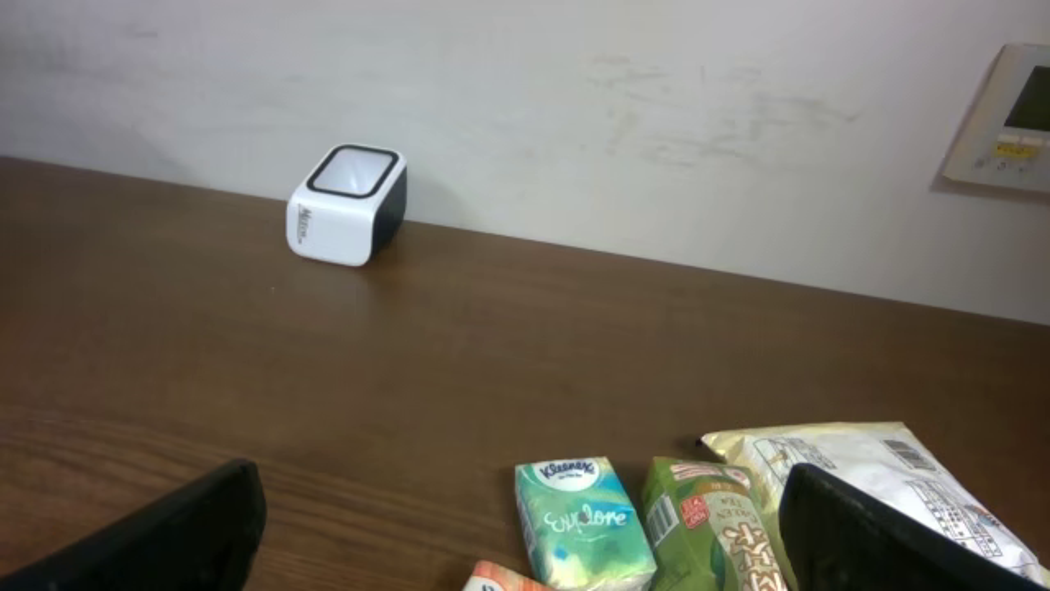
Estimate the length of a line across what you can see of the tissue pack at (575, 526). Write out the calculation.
Physical size: about 5.9 cm
Endpoints: (523, 531), (641, 522)
Size in the image = sqrt((641 - 523)^2 + (531 - 522)^2) = 118 px
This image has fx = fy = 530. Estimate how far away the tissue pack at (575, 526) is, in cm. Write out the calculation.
Distance = focal length * physical size / size in the image = 530 * 5.9 / 118 = 26.5 cm
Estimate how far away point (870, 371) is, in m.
0.470
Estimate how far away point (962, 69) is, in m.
0.490
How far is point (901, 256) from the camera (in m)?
0.581
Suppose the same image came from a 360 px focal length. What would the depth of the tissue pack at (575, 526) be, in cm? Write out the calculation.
Distance = focal length * physical size / size in the image = 360 * 5.9 / 118 = 18.0 cm
